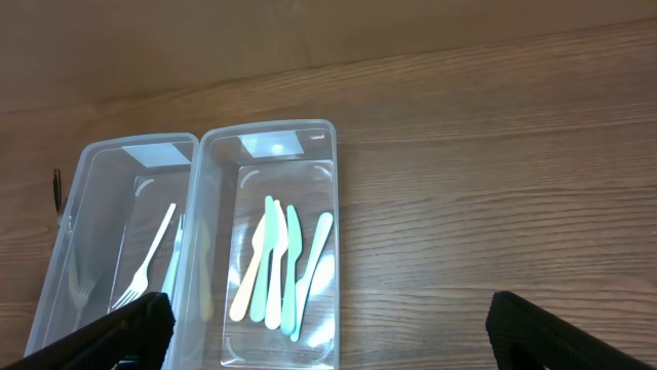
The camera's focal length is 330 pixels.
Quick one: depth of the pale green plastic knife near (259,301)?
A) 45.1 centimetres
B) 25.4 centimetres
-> A)
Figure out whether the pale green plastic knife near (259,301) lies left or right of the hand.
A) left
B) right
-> A)
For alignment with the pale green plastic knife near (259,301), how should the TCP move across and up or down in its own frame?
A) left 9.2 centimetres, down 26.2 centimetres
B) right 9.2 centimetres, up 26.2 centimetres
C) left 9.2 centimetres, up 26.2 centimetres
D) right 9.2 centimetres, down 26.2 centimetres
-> A)
